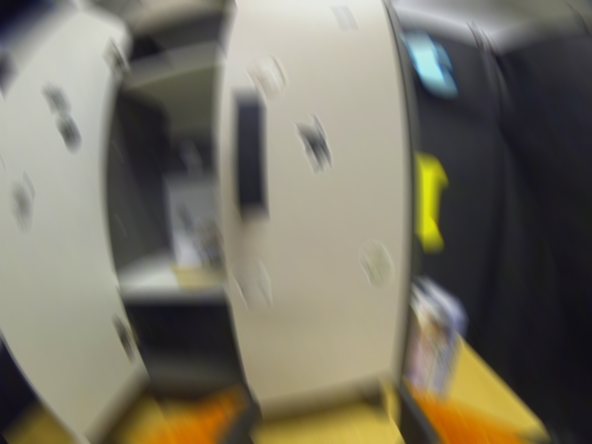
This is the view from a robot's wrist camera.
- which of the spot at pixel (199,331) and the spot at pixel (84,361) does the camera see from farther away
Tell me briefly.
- Probably the spot at pixel (199,331).
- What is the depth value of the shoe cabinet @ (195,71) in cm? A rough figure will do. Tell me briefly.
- 47 cm from the camera.
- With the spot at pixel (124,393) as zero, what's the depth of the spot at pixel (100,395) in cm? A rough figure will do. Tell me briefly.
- Just about -6 cm.
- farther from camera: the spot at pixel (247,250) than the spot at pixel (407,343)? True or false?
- False
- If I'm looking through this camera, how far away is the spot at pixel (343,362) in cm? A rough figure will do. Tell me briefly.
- Somewhere near 38 cm.
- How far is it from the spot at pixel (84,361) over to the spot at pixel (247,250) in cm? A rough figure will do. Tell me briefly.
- Best guess: 31 cm.
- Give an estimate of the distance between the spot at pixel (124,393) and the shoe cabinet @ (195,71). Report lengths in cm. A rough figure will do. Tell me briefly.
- Estimated: 67 cm.
